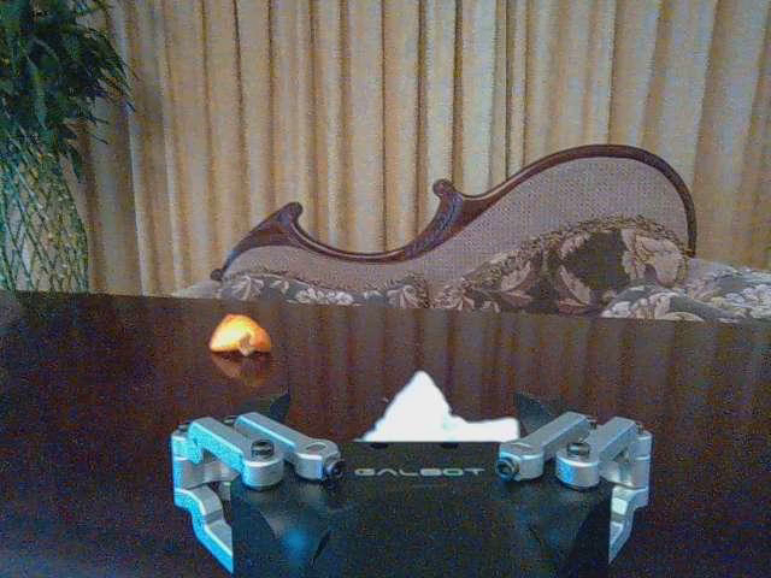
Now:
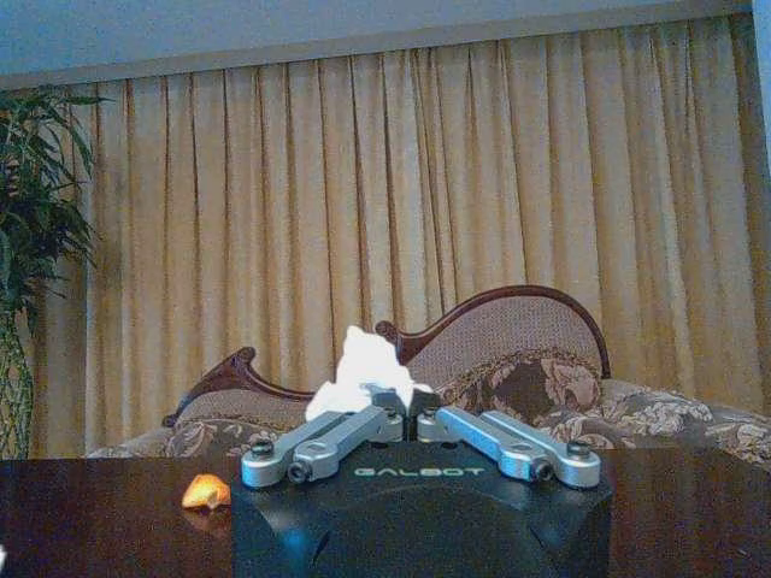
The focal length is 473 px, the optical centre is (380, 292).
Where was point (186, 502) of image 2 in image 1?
[214, 346]
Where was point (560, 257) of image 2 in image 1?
[654, 115]
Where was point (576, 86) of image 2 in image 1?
out of view
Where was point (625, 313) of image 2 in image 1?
[721, 187]
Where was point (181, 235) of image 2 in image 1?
[222, 77]
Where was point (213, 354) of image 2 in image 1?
[260, 208]
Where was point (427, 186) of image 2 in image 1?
[503, 20]
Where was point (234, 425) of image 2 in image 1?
[280, 281]
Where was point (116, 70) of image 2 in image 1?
out of view
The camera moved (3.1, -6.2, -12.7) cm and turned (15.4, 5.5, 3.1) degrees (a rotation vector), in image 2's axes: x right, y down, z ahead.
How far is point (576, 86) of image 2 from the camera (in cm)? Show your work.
Same point in image 1: out of view, so can't triangulate
Estimated depth: about 233.8 cm
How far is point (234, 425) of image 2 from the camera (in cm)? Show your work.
Same point in image 1: (280, 281)
Lens distortion: small
Corrected for the turn = (280, 281) rotated by (-15.4, -5.5, -3.1) degrees = (230, 419)
Shift in y = 419 - 425 = -6 px, too small to triangulate
Estimated depth: about 161.2 cm
